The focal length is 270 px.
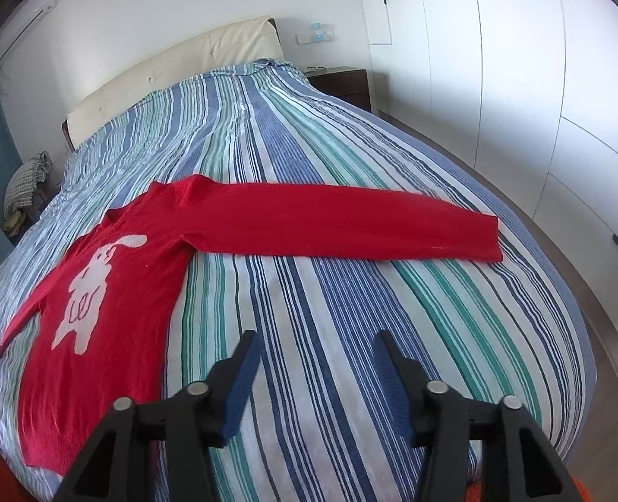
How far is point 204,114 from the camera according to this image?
0.979 m

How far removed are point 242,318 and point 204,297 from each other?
0.053 m

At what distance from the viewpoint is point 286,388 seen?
15.5 centimetres

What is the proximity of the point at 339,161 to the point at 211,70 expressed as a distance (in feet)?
4.508

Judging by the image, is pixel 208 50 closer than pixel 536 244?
No

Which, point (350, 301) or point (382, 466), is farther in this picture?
point (350, 301)

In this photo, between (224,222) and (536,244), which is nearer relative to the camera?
(536,244)

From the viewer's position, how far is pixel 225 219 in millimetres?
305

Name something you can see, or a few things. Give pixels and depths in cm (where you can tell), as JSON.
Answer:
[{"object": "wardrobe", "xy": [550, 101]}, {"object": "headboard", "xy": [174, 67], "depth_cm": 113.7}]

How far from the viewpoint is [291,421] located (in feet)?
0.451

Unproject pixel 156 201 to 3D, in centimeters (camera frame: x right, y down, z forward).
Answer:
(-24.9, -8.4, 38.4)

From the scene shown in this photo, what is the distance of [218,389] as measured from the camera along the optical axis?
0.073m

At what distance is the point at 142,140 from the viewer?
1.019 metres

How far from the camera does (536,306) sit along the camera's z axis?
0.493 ft

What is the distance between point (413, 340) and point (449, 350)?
2.7cm

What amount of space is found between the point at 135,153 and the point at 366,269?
115.0 cm

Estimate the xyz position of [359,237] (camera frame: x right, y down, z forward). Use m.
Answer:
(0.046, -0.012, 0.239)

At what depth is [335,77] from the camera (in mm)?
1264
